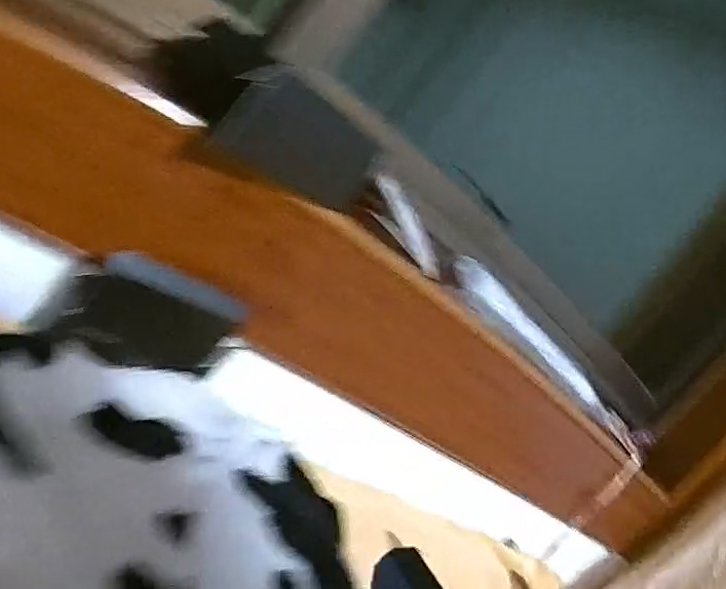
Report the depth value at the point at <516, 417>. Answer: 55.3cm
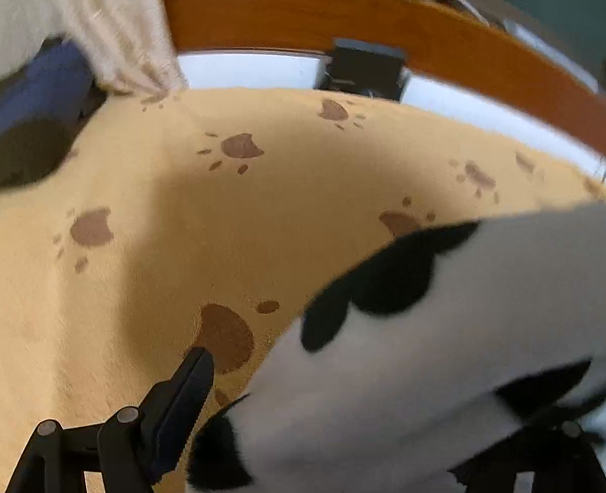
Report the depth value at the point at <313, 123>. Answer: 33.1cm
